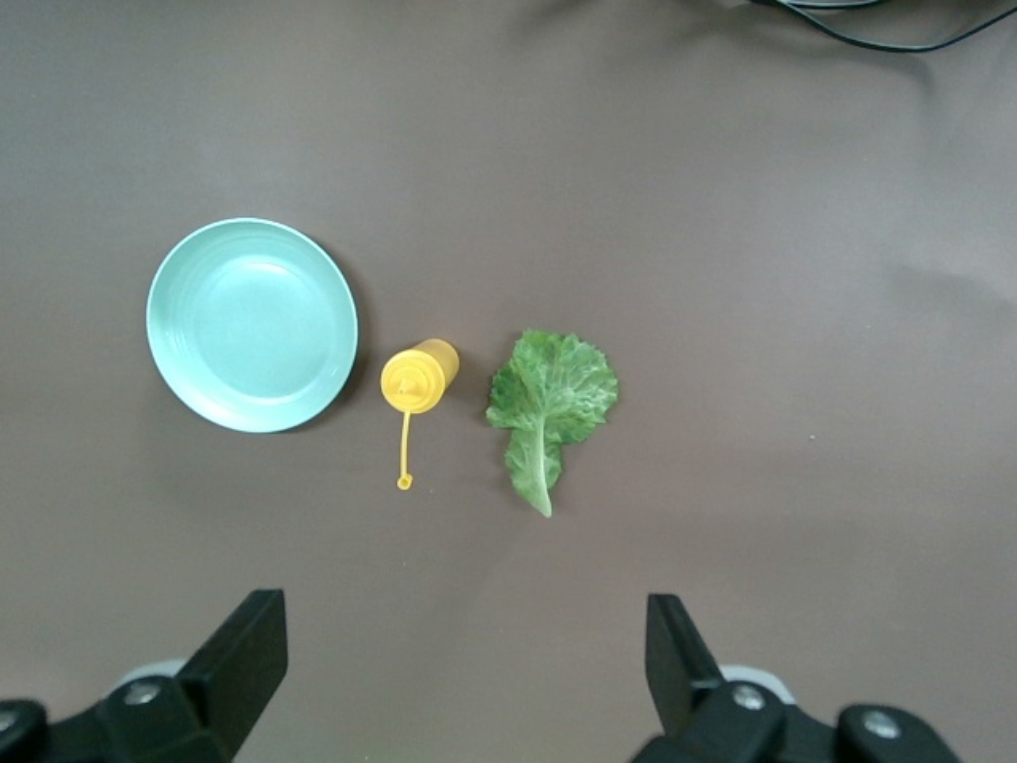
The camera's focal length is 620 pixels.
Input: Given that the mint-green plate seen at 251,310 won't move, must the green lettuce leaf go left or right to reach it?
Options: right | left
Output: left
Input: Consider the yellow squeeze bottle. Is the mint-green plate seen at 251,310 to its right or its left in the image?
Options: right | left
Output: left
Input: From this view, does the mint-green plate seen at 251,310 appear wider than 10 cm?
Options: Yes | No
Output: Yes
